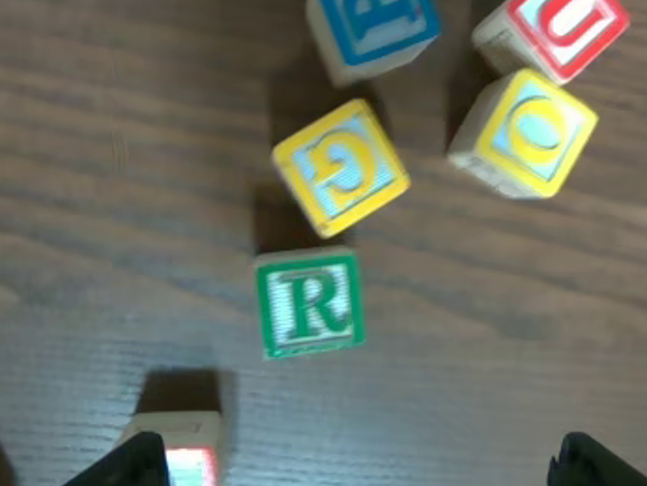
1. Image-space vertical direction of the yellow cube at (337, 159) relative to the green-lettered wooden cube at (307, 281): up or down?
up
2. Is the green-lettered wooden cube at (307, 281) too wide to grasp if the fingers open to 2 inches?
No
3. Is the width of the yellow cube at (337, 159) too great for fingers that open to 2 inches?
No
